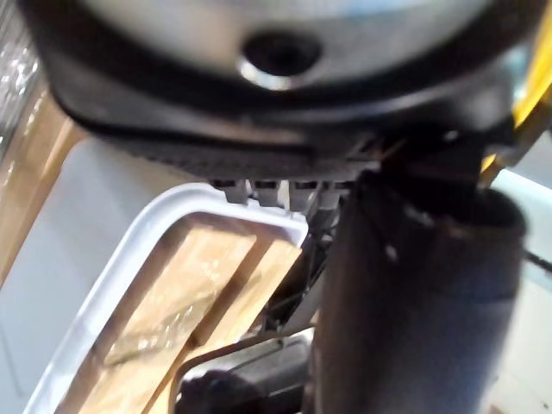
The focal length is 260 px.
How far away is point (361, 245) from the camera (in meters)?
0.06

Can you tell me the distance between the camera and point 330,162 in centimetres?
6.2

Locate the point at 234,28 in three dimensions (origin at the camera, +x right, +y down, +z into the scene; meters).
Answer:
(-0.008, -0.029, 0.039)

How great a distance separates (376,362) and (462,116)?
5.1 centimetres

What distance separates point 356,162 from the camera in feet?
0.20

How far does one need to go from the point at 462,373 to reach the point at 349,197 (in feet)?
0.14

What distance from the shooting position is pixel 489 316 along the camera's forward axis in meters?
0.05

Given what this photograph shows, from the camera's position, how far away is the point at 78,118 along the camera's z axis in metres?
0.05

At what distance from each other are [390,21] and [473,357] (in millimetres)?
59

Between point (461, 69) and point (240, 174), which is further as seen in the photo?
point (240, 174)

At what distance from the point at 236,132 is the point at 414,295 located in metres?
0.05

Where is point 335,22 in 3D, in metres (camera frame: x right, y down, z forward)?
(0.007, -0.029, 0.038)

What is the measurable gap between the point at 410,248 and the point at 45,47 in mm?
69

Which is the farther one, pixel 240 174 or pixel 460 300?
pixel 240 174

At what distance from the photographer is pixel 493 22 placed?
0.04 metres

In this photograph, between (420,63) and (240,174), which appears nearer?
(420,63)

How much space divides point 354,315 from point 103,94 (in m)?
0.07

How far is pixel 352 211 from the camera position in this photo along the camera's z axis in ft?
0.20

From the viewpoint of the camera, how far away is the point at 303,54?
42mm

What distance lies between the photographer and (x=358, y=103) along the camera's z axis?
0.05 m

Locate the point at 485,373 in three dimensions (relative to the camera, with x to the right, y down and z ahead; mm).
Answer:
(37, 28, 49)
